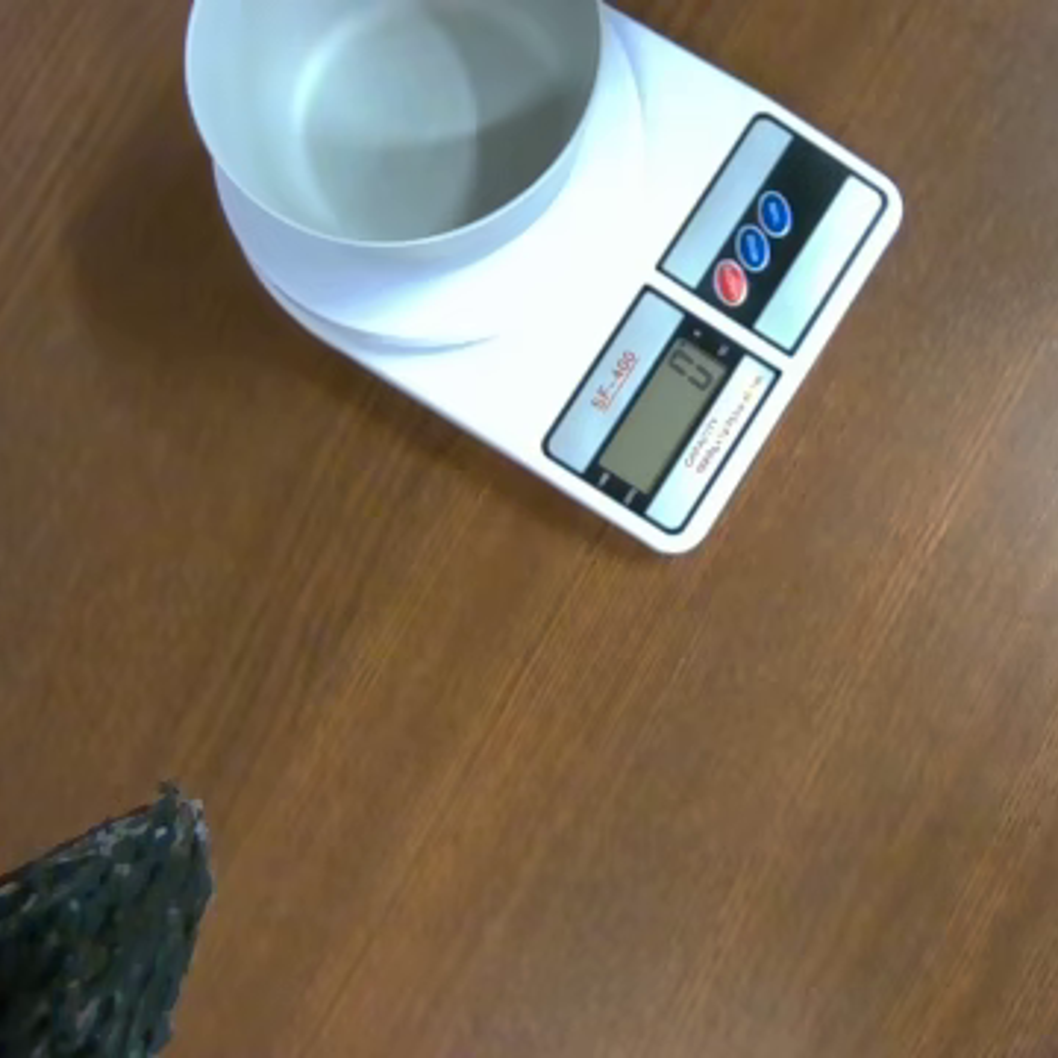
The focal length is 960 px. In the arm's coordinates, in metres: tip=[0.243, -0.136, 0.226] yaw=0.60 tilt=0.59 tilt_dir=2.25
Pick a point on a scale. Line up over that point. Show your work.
Scale: pixel (609, 348)
Spot straight below the gripper: (698, 716)
Gap right in the picture ≈ -0.030 m
Gap up in the picture ≈ 0.123 m
Picture right, in the arm's axes = (cos(yaw), sin(yaw)) = (cos(0.60), sin(0.60)) = (0.825, 0.565)
Picture up, in the arm's axes = (-sin(yaw), cos(yaw)) = (-0.565, 0.825)
Move = gap right × picture right + gap up × picture up = -0.030 × (0.825, 0.565) + 0.123 × (-0.565, 0.825) = (-0.094, 0.085) m
Goal = tip + move = (0.243, -0.136) + (-0.094, 0.085) = (0.149, -0.051) m
Length of the move = √((-0.094)² + 0.085²) = 0.127 m
Lined up to begin with (within 0.02 m)? 0.127 ≥ 0.02, so no
